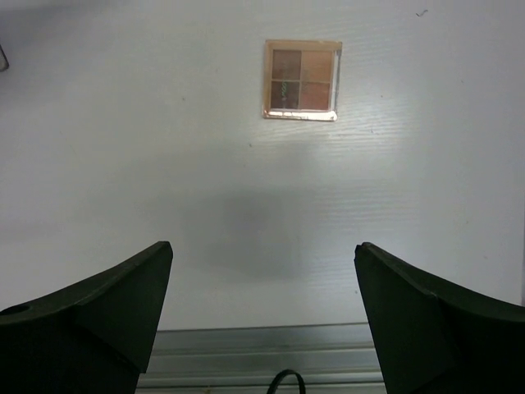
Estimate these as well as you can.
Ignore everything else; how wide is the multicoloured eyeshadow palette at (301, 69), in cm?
Probably around 6.6 cm.
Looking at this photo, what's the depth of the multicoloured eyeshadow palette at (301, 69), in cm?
I'd estimate 29.0 cm.
